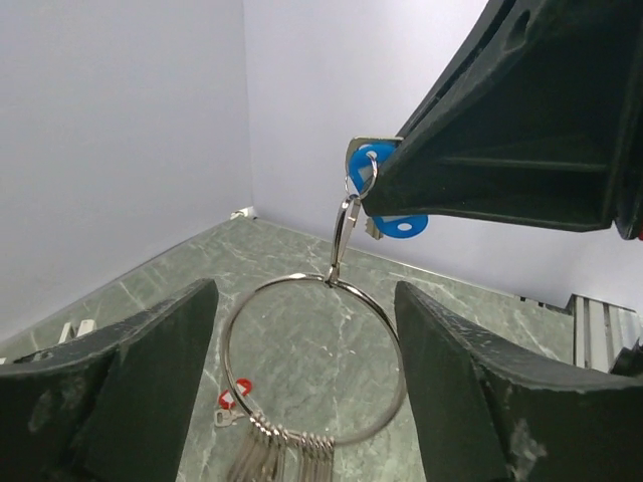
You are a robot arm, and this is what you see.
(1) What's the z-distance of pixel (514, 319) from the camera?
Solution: roughly 0.631 m
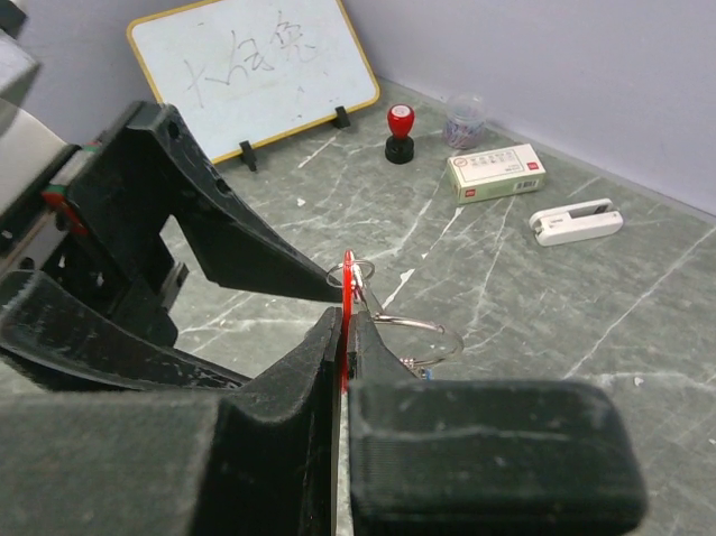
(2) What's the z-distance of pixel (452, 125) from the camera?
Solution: roughly 0.606 m
